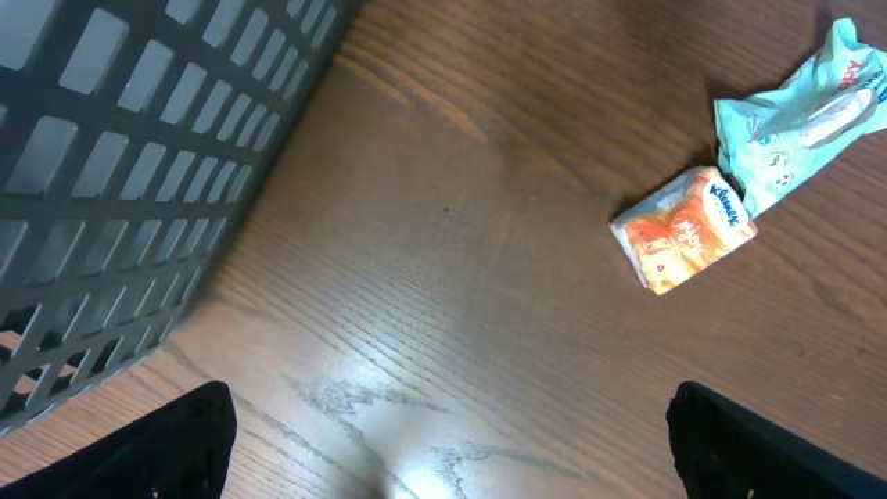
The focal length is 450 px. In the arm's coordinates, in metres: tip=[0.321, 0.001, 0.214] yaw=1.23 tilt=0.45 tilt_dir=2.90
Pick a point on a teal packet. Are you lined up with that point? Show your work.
Teal packet: at (786, 129)
Where the gripper would land: (459, 296)
Error right in the image: about 0.194 m
Error up in the image: about 0.107 m
Image right, in the arm's axes = (cos(yaw), sin(yaw)) = (cos(1.23), sin(1.23)) = (0.334, 0.942)
Image up, in the arm's axes = (-sin(yaw), cos(yaw)) = (-0.942, 0.334)
Move = error right * image right + error up * image up = 0.194 * (0.334, 0.942) + 0.107 * (-0.942, 0.334) = (-0.036, 0.218) m
New position = tip + move = (0.321, 0.001) + (-0.036, 0.218) = (0.285, 0.219) m
Distance to move = sqrt((-0.036)^2 + 0.218^2) = 0.221 m
Lined up (within 0.02 m)? 0.221 >= 0.02, so no
